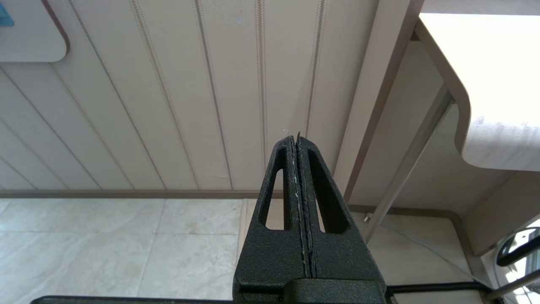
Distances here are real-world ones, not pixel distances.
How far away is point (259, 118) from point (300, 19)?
274mm

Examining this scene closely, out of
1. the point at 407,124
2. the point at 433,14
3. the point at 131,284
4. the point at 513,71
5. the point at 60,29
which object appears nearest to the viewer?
the point at 513,71

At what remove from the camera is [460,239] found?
92.2cm

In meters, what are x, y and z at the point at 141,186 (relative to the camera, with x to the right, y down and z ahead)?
(-0.457, 0.109, 0.986)

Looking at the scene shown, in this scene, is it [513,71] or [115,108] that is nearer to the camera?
[513,71]

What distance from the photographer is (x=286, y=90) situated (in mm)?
675

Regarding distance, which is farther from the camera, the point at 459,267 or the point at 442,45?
the point at 459,267

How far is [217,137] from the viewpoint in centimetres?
79.9

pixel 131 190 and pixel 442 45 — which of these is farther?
pixel 131 190

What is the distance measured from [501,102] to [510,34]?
0.462 feet

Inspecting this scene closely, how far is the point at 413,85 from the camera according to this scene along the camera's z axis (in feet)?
2.023

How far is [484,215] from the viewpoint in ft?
2.879

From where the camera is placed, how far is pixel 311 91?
0.677m

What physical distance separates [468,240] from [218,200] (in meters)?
0.861

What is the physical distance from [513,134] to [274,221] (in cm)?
83.3

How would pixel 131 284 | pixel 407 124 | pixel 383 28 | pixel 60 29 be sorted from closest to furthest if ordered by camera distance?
1. pixel 383 28
2. pixel 60 29
3. pixel 407 124
4. pixel 131 284

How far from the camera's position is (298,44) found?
58.7 centimetres

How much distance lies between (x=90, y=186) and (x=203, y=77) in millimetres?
657

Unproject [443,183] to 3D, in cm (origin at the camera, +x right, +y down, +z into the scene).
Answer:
(53.7, 8.3, 85.6)

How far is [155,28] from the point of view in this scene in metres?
0.565

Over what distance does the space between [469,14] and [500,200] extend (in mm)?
695

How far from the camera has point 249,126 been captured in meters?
0.766

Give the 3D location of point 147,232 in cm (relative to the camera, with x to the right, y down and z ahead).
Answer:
(-41.3, 25.5, 93.2)
